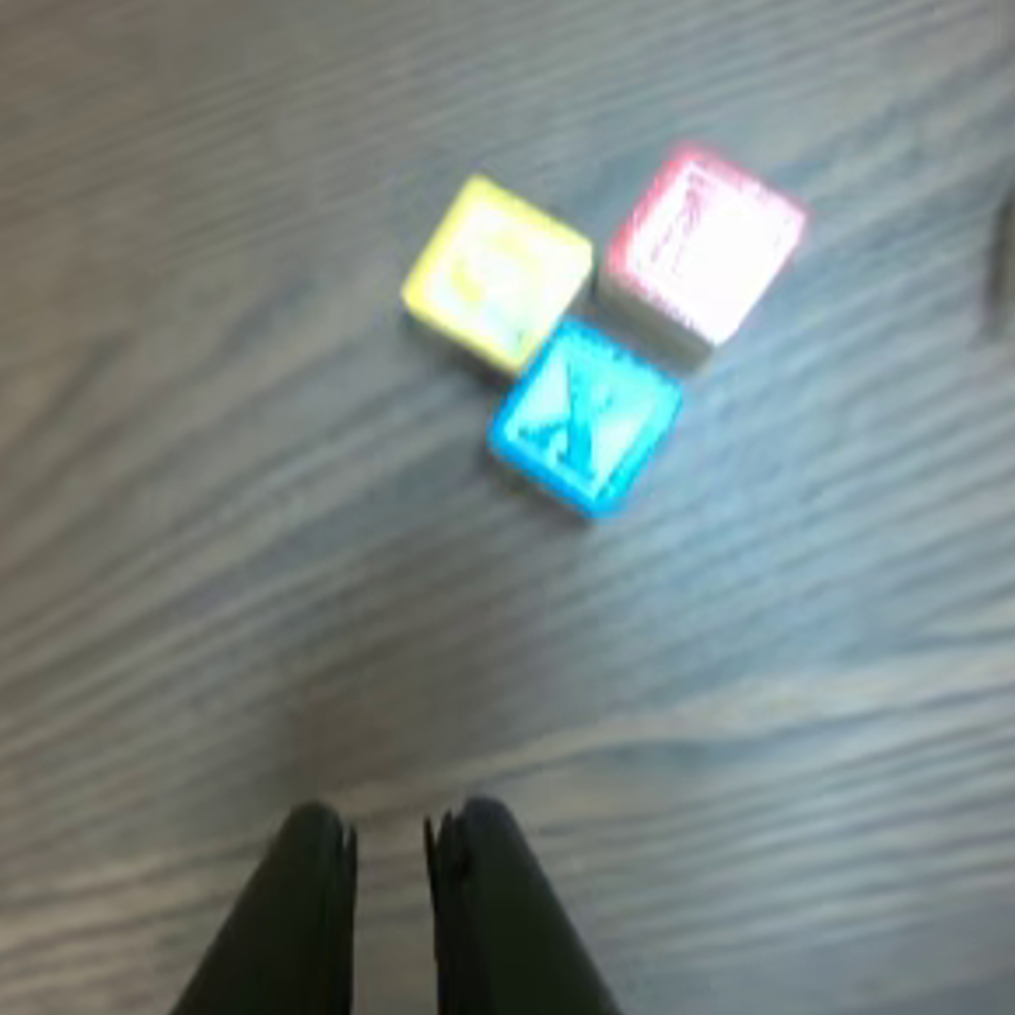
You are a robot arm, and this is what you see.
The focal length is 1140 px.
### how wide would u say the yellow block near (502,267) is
3.0 cm

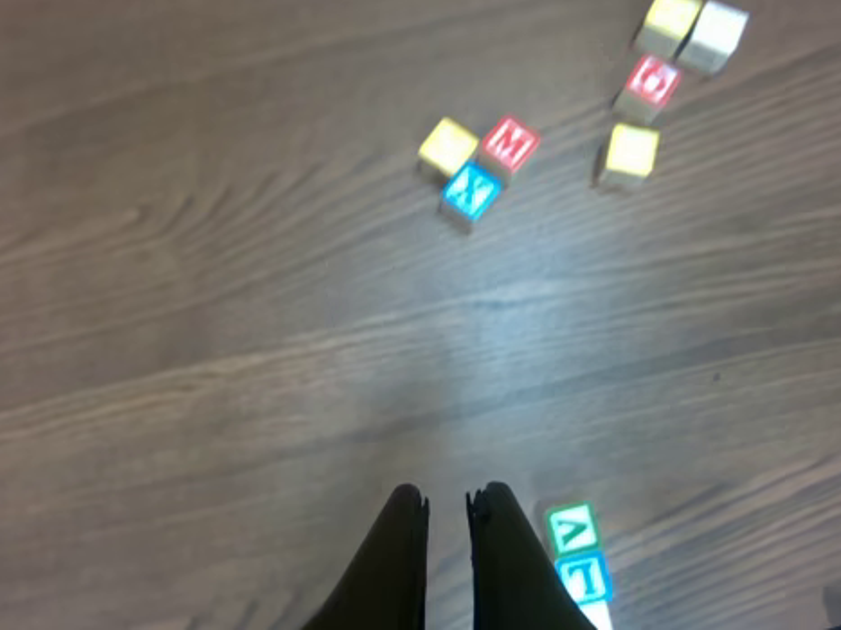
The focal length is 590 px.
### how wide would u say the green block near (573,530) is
2.9 cm

